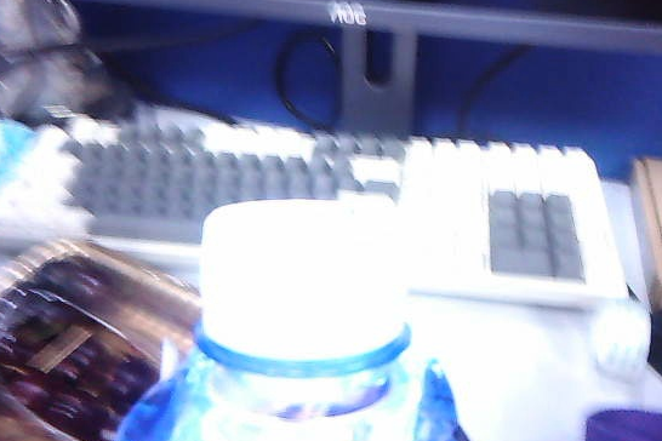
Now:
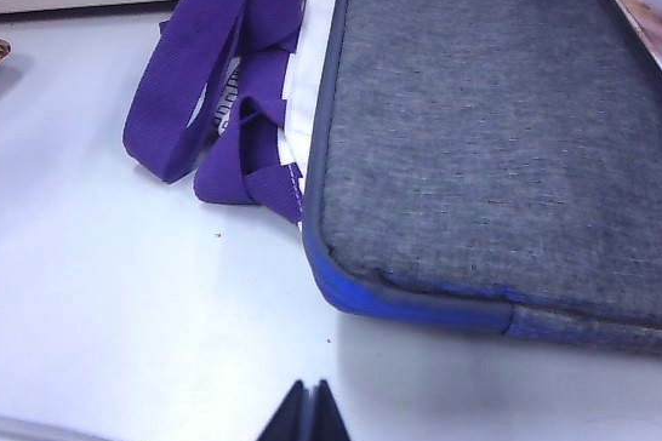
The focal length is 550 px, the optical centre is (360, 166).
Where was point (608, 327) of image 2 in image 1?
out of view
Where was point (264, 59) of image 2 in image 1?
out of view
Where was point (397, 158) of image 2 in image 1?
out of view
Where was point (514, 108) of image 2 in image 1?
out of view
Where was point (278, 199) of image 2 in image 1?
out of view
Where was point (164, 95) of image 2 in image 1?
out of view
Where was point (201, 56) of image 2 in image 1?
out of view
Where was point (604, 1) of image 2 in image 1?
out of view
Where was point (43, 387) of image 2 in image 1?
out of view
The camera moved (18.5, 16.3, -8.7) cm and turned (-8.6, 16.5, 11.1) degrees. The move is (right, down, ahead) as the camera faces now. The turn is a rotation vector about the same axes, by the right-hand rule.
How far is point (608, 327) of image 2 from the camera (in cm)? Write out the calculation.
In image 1: out of view, so can't triangulate
Depth ≈ 19.4 cm
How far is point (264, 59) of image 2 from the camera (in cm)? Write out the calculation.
In image 1: out of view, so can't triangulate
Depth ≈ 35.5 cm
